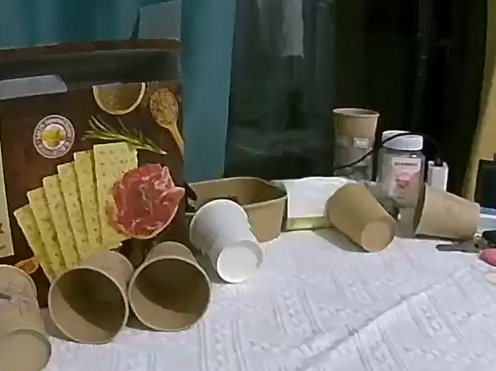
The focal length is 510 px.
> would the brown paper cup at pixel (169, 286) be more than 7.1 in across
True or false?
false
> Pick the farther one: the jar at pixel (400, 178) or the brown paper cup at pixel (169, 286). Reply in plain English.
As for the jar at pixel (400, 178) and the brown paper cup at pixel (169, 286), the farther away is the jar.
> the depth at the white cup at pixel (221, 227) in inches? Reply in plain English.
The picture puts the white cup at pixel (221, 227) at a depth of 22.3 in.
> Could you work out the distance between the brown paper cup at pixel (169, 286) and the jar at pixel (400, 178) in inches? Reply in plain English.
A straight line from the brown paper cup at pixel (169, 286) to the jar at pixel (400, 178) would be 17.6 in long.
